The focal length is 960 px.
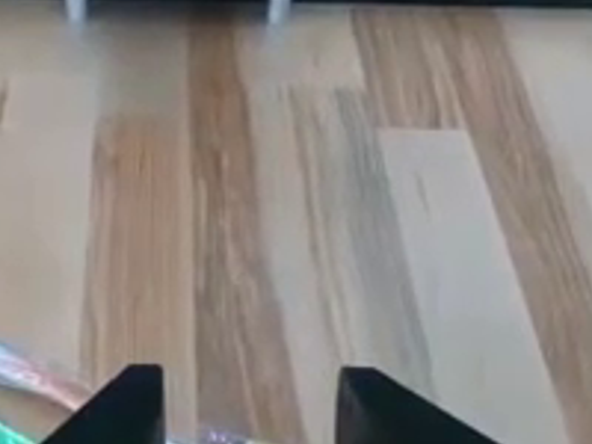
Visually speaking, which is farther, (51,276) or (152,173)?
(152,173)

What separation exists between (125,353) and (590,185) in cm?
22.6

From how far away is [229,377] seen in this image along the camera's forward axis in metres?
0.351

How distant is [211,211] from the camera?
40.8 centimetres

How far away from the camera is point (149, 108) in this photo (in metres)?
0.451

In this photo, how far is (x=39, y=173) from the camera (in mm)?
411

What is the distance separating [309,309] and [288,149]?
9.2cm

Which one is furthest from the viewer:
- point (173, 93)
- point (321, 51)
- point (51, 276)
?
point (321, 51)

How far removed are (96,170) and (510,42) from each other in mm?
235

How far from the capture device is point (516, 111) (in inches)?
18.97

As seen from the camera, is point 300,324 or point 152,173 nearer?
point 300,324

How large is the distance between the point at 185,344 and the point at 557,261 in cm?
16.2

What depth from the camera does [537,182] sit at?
447 mm

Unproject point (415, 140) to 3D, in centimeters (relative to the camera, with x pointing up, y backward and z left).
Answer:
(3.8, -45.7, -5.4)

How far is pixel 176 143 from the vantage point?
0.435m

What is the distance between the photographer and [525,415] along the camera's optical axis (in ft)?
1.171

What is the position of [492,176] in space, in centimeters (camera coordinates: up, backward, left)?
(2.0, -44.7, -8.6)

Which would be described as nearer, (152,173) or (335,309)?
(335,309)

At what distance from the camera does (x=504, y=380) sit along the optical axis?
1.206ft

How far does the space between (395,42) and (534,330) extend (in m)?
0.187

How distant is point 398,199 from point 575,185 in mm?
83

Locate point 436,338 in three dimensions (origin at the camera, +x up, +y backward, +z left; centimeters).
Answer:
(-4.5, -37.7, -5.2)

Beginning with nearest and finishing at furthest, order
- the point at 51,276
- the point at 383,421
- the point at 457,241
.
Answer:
the point at 383,421
the point at 51,276
the point at 457,241
